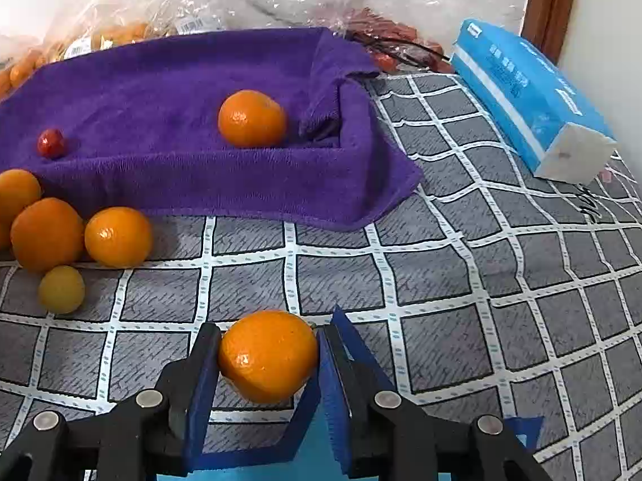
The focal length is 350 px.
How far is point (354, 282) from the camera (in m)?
0.15
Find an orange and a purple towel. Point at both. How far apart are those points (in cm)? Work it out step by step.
Orange: at (269, 352), depth: about 10.3 cm
Purple towel: at (135, 111), depth: about 26.2 cm
Offset in the image plane: about 18.5 cm
Depth offset = 26.2 - 10.3 = 15.9 cm
Straight-line distance = sqrt(offset in the image plane^2 + depth offset^2) = sqrt(18.5^2 + 15.9^2) = 24.4 cm
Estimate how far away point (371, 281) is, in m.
0.15
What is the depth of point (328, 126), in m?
0.20
